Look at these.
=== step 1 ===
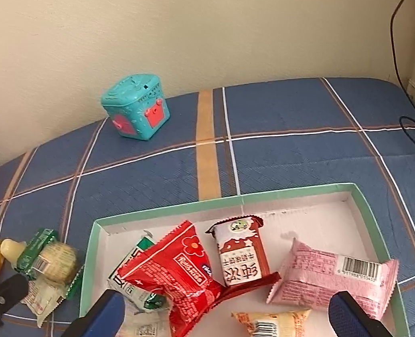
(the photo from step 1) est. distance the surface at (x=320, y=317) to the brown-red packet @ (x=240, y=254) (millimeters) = 94
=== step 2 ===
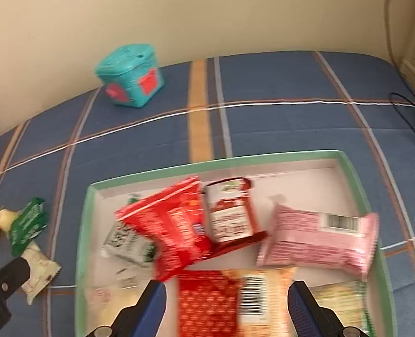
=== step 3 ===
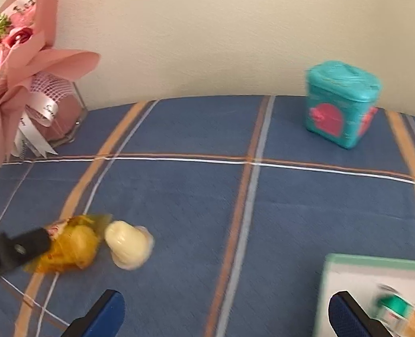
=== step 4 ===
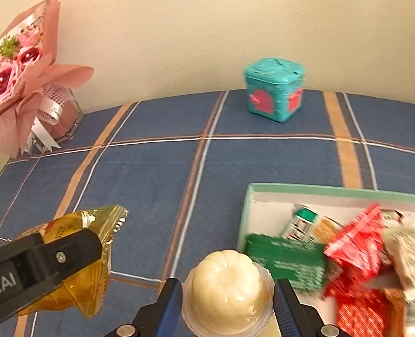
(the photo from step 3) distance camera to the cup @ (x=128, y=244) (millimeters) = 209
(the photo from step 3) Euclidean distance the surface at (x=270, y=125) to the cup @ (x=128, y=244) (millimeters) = 229
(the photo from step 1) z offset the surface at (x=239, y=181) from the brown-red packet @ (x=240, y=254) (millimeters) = 86
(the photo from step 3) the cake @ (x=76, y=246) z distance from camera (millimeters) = 211
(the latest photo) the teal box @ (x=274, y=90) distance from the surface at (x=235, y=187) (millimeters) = 162
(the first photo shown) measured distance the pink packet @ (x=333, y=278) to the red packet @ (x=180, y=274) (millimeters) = 118
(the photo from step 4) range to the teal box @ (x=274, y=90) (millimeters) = 347
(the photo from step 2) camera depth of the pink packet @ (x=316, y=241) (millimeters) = 184
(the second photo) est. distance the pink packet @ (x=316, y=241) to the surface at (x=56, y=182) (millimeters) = 352
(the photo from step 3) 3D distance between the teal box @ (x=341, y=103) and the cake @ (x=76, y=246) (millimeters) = 313
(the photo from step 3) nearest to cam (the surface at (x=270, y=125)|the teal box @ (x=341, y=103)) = teal box @ (x=341, y=103)
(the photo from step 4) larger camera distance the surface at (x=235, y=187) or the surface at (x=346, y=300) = surface at (x=235, y=187)
